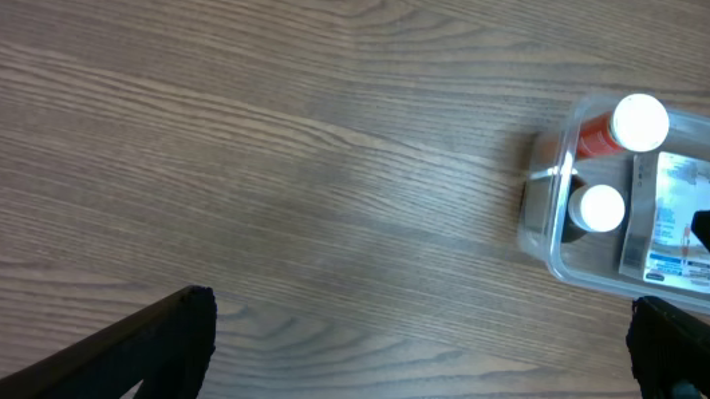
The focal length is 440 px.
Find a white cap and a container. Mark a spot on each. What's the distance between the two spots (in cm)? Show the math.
White cap: at (596, 202), depth ≈ 27.3 cm
Container: at (703, 138), depth ≈ 33.2 cm
Gap across the image ≈ 11.6 cm
Depth gap = 33.2 - 27.3 = 5.9 cm
Total distance = √(gap across the image² + depth gap²) = √(11.6² + 5.9²) = 13.0 cm
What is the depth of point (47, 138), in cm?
34.5
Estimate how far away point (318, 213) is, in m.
0.364
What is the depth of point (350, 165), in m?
0.371
